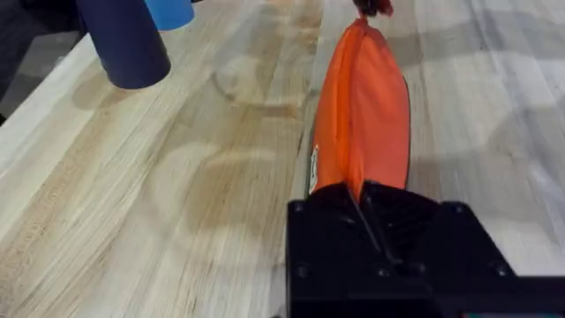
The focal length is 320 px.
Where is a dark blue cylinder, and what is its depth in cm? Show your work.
Position in the image: (118, 21)
Opposite edges: (96, 49), (154, 25)
Size in the image = √((154 - 96)² + (49 - 25)²) = 63 px
True size ≈ 6.6 cm
Depth = focal length × true size / size in the image = 320 × 6.6 / 63 = 33.5 cm
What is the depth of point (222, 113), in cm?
35.4
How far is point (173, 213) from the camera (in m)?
0.28
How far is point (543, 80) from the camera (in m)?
0.39
